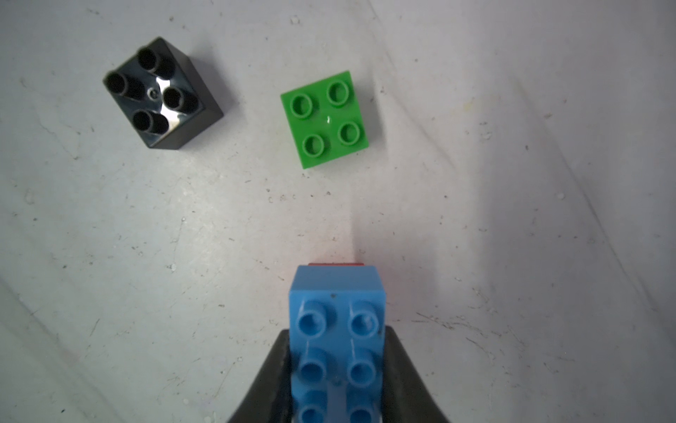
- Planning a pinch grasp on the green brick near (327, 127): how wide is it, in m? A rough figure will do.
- 0.03 meters.
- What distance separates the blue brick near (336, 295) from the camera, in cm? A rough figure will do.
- 7 centimeters.
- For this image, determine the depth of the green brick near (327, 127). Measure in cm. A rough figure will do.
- 11 centimeters.
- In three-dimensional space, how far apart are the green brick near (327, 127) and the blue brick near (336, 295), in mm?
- 67 millimeters.
